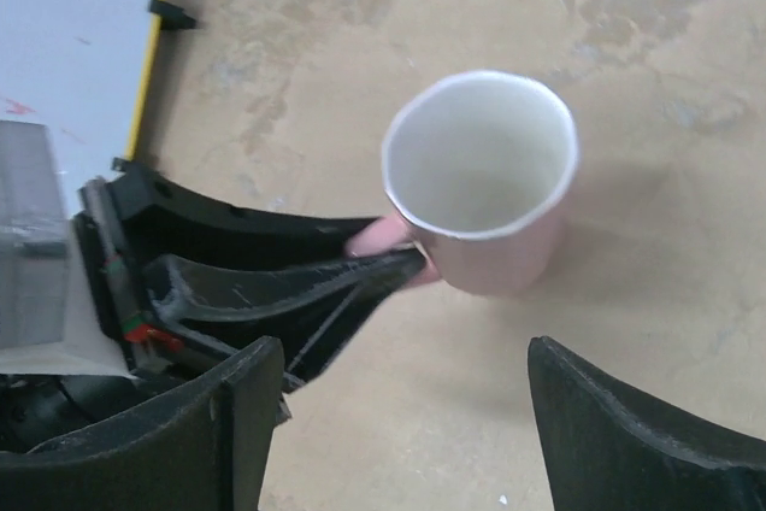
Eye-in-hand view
From this photo, how wide is the pink mug?
About 8.2 cm.
